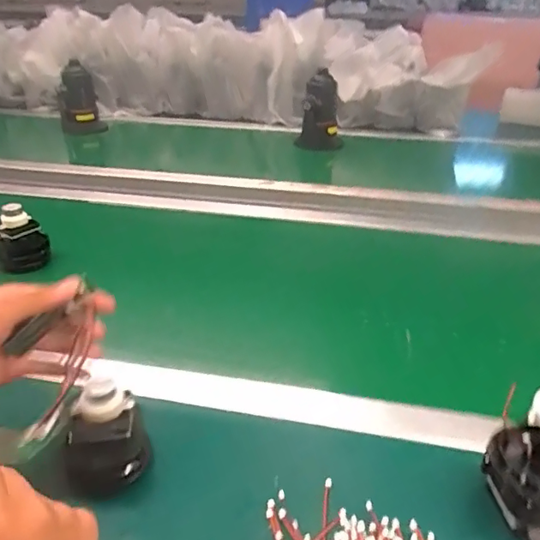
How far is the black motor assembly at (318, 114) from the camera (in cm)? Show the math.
Edges: (319, 68), (319, 151)
True size ≈ 18.5 cm
Apparent size = 151 − 68 = 83 px
Focal length ≈ 500 px
Depth = focal length × true size / apparent size = 500 × 18.5 / 83 = 111.4 cm
